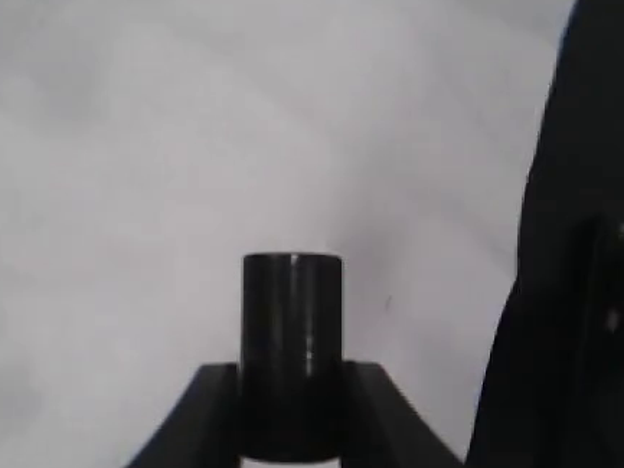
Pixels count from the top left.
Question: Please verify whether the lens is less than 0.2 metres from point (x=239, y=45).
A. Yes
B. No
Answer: B. No

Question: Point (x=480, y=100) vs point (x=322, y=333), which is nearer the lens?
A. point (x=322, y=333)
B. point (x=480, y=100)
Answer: A. point (x=322, y=333)

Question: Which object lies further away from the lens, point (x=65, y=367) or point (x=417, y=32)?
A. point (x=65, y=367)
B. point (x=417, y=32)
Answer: B. point (x=417, y=32)

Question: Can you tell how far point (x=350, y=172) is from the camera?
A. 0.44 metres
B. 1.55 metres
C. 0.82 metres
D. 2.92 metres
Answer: A. 0.44 metres

